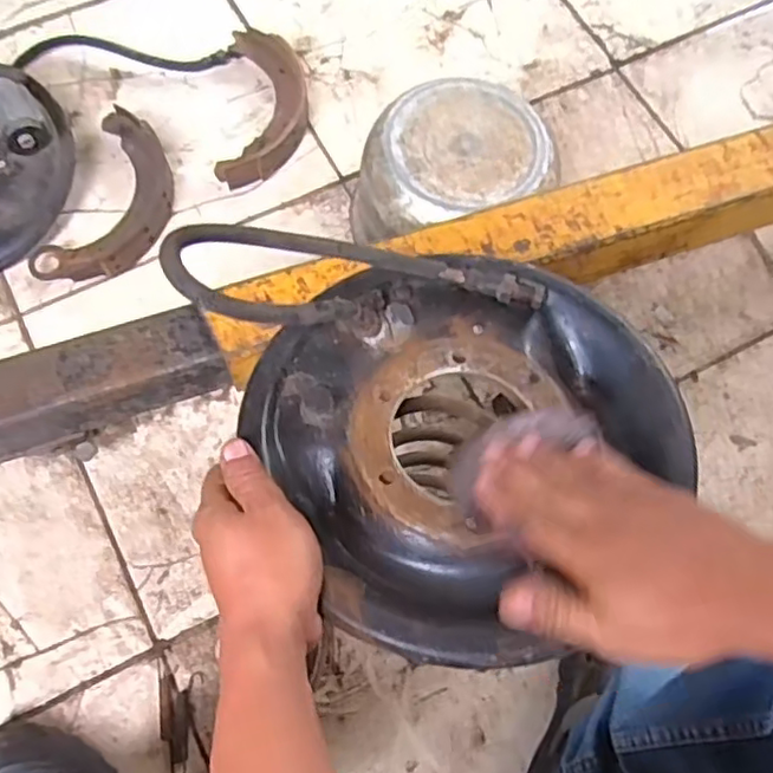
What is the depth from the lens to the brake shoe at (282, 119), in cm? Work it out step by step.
Edge pixels: (253, 28), (233, 189)
Real size parallel to the image plane: about 19.9 cm
Apparent size = sqrt((253 - 233)^2 + (189 - 28)^2) = 162 px
Focal length: about 720 px
Distance = focal length * real size / apparent size = 720 * 19.9 / 162 = 88.4 cm
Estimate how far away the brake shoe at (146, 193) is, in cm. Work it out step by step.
Edge pixels: (135, 115), (46, 281)
Real size parallel to the image plane: about 21.9 cm
Apparent size = sqrt((135 - 46)^2 + (281 - 115)^2) = 188 px
Distance = focal length * real size / apparent size = 720 * 21.9 / 188 = 83.9 cm
